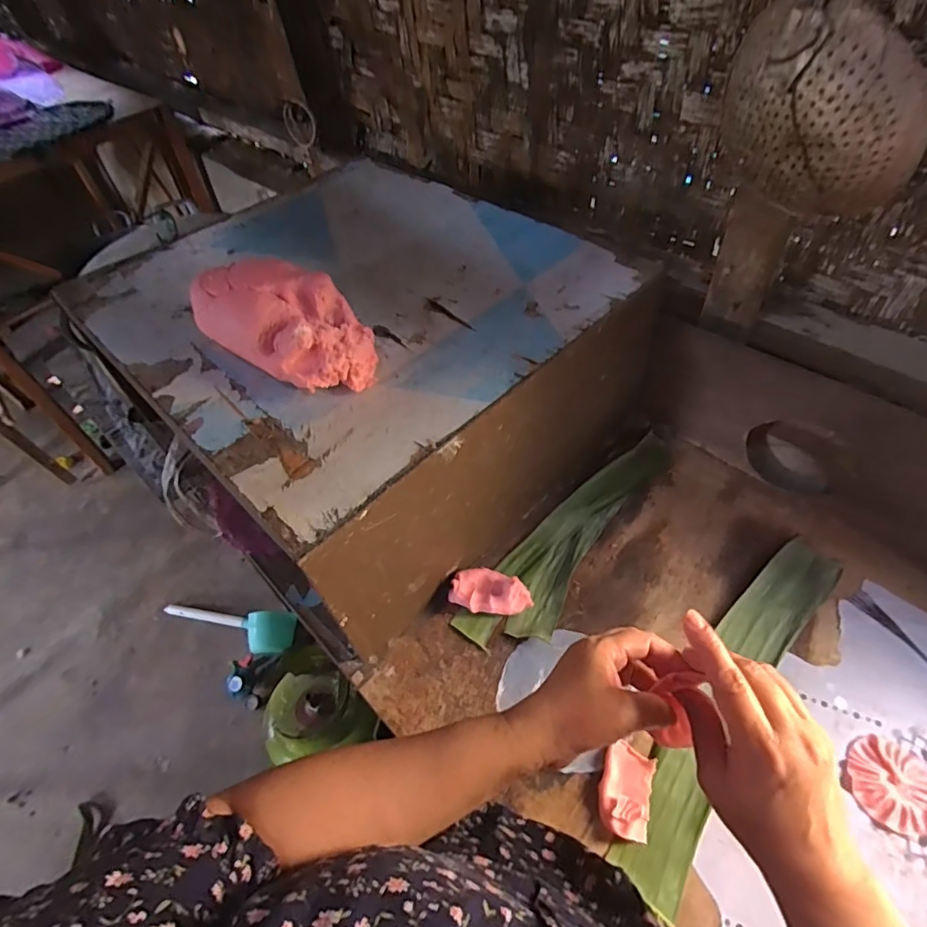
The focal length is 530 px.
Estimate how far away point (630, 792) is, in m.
0.493
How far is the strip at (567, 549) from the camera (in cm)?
68.5
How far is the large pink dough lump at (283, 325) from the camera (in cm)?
54.8
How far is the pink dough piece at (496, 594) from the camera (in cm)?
62.3
